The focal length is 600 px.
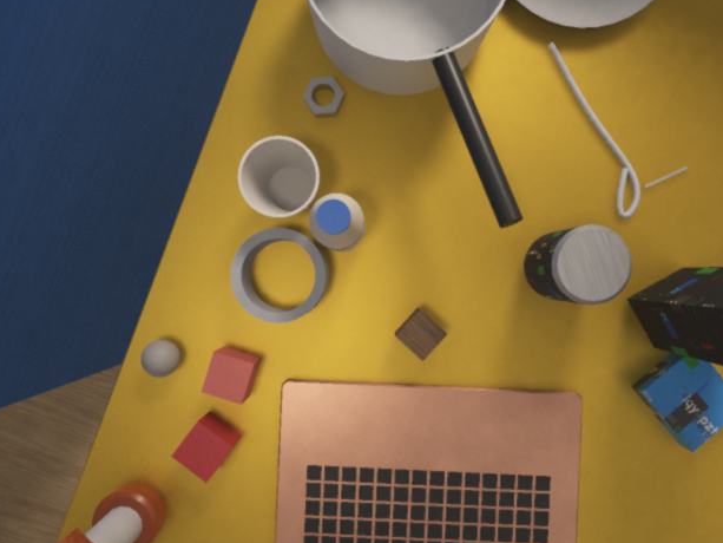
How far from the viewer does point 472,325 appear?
2.152ft

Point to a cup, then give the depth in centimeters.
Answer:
[278,176], 65.6 centimeters

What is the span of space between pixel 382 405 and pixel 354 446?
0.178 ft

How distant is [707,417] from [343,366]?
0.387 meters

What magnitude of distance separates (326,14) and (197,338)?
0.382 m

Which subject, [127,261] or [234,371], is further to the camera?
[127,261]

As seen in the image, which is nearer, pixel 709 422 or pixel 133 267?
pixel 709 422

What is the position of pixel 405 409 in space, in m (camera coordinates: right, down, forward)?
(0.047, 0.149, 0.645)

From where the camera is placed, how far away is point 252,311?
61.2 cm

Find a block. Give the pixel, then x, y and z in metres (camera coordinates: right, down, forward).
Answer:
(420,334), at (0.061, 0.066, 0.619)

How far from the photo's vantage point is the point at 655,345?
25.37 inches

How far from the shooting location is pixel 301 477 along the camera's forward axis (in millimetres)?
647

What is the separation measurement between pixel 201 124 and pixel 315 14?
3.001ft

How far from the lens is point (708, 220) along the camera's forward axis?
652 millimetres

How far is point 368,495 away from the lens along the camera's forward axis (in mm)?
645

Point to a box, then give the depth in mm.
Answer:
(689, 399), 624 mm

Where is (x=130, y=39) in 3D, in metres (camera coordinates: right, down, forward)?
(-0.373, -0.374, 0.968)

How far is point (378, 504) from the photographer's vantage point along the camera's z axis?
644 millimetres

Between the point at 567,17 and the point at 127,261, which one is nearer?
the point at 567,17

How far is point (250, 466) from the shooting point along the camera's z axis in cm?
66.0
